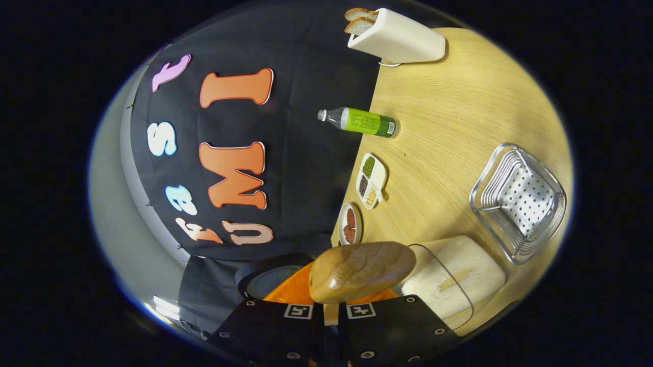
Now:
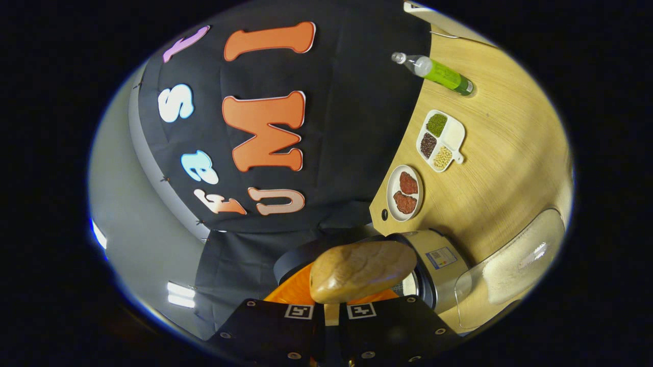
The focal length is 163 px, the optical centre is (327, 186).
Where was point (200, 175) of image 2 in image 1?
[181, 206]
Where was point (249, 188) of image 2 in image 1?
[223, 221]
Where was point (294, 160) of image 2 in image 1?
[259, 200]
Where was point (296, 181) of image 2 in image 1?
[262, 217]
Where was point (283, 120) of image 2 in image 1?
[248, 167]
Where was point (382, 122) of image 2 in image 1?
[330, 166]
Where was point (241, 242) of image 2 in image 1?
[219, 267]
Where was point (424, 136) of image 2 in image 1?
[362, 177]
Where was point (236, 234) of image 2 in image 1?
[214, 260]
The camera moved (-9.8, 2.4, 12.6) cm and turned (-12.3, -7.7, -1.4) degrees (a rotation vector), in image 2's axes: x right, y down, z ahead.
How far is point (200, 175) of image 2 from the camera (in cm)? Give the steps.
Same point in image 1: (181, 206)
Lens distortion: too large to triangulate
Depth by eye ≈ 70.6 cm
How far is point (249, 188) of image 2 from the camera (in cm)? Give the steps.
Same point in image 1: (223, 221)
Lens distortion: too large to triangulate
Depth by eye ≈ 80.6 cm
